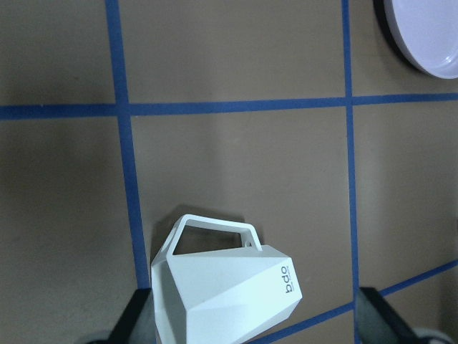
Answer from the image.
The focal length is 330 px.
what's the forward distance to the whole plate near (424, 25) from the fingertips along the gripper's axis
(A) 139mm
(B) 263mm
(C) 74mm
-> (B) 263mm
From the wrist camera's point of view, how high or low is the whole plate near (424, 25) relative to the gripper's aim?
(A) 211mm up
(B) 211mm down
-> (A) 211mm up
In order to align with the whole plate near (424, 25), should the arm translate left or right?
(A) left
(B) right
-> (B) right
